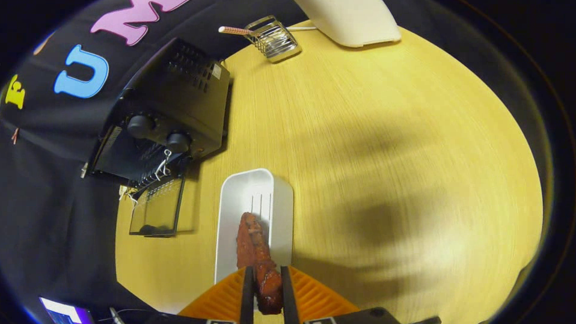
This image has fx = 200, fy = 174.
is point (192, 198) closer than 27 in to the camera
Yes
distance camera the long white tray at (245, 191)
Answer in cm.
23.6 cm
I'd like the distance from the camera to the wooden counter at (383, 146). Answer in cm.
20.5 cm
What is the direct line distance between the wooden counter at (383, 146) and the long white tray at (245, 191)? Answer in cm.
17.6 cm
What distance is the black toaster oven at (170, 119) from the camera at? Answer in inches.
9.1 in
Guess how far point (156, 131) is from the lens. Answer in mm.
234 mm
